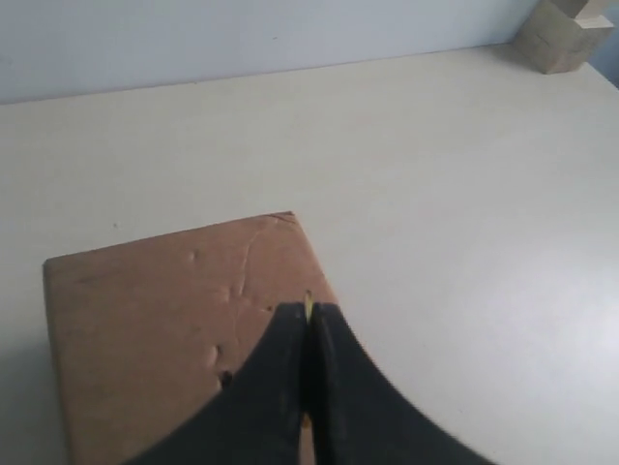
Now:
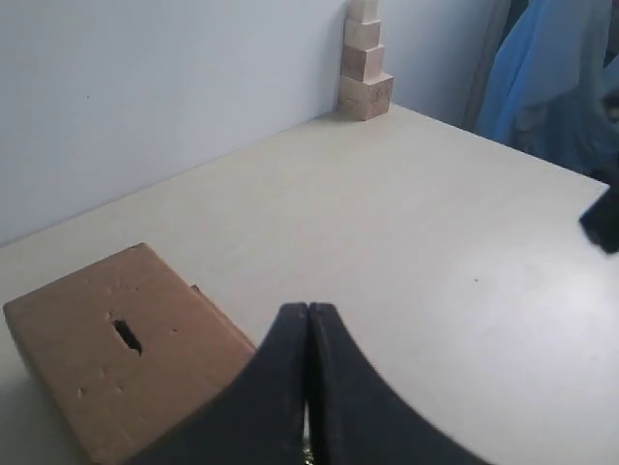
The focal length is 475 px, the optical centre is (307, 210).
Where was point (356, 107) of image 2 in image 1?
[542, 50]
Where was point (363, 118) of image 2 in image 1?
[545, 70]
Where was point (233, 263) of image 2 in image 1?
[334, 253]
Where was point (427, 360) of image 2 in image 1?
out of view
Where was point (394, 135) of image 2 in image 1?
[582, 111]
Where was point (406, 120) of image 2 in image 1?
[601, 93]
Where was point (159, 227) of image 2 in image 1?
[240, 150]
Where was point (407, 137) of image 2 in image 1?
[600, 120]
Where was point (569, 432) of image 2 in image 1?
out of view
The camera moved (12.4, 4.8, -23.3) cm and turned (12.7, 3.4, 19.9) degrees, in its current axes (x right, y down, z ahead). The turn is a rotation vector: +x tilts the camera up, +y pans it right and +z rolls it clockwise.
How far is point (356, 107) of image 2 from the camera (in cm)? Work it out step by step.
Same point in image 1: (542, 50)
Lens distortion: small
Corrected for the turn = (542, 50) rotated by (-12.7, -3.4, -19.9) degrees = (450, 102)
Shift in x = 450 - 356 = 94 px
Pixels from centre = 450 - 307 = 143 px
Depth = (focal length * move right - pixels from centre * move ahead) / shift = (475 * 12.4 - 143 * (-23.3)) / 94 = (5890 - (-3331.9)) / 94 = 9221.9 / 94 = 98.1 cm
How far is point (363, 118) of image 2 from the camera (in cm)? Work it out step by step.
Same point in image 1: (545, 70)
Lens distortion: small
Corrected for the turn = (545, 70) rotated by (-12.7, -3.4, -19.9) degrees = (460, 118)
Shift in x = 460 - 363 = 97 px
Pixels from centre = 460 - 307 = 153 px
Depth = (focal length * move right - pixels from centre * move ahead) / shift = (475 * 12.4 - 153 * (-23.3)) / 97 = (5890 - (-3564.9)) / 97 = 9454.9 / 97 = 97.5 cm
